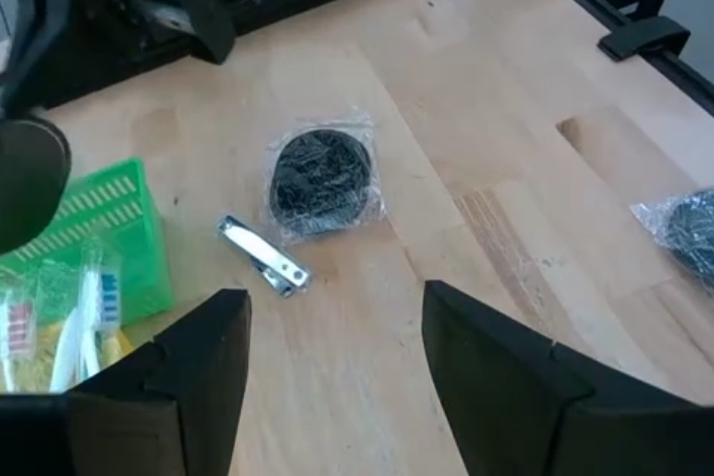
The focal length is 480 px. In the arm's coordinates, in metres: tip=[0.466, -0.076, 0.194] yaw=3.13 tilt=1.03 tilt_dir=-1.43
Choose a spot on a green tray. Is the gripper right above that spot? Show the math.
Green tray: at (104, 207)
Spot straight below the gripper: (395, 464)
Offset right in the image ≈ -0.198 m
Offset up in the image ≈ 0.181 m
Image right, in the arm's axes = (cos(yaw), sin(yaw)) = (cos(3.13), sin(3.13)) = (-1.000, 0.012)
Image up, in the arm's axes = (-sin(yaw), cos(yaw)) = (-0.012, -1.000)
Move = offset right * image right + offset up * image up = -0.198 * (-1.000, 0.012) + 0.181 * (-0.012, -1.000) = (0.196, -0.183) m
Target = tip + move = (0.466, -0.076) + (0.196, -0.183) = (0.662, -0.259) m
Length of the move = sqrt(0.196^2 + (-0.183)^2) = 0.268 m
Lined up (within 0.02 m)? 0.268 >= 0.02, so no
